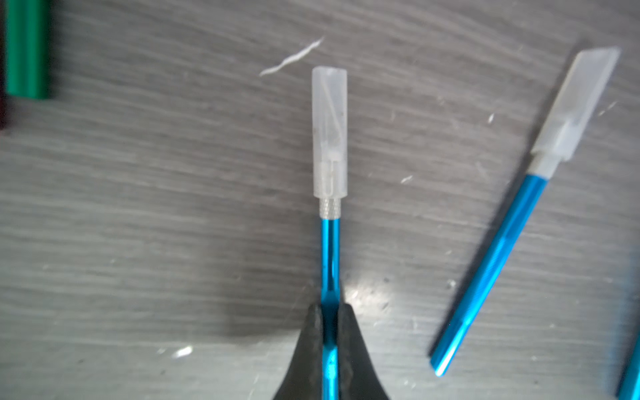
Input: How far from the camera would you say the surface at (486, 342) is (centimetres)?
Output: 11.3 cm
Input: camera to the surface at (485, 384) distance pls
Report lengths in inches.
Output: 4.7 in
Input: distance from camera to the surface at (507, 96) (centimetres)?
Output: 9.1 cm
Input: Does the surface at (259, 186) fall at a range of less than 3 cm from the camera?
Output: no
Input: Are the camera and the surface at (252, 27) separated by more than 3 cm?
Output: yes
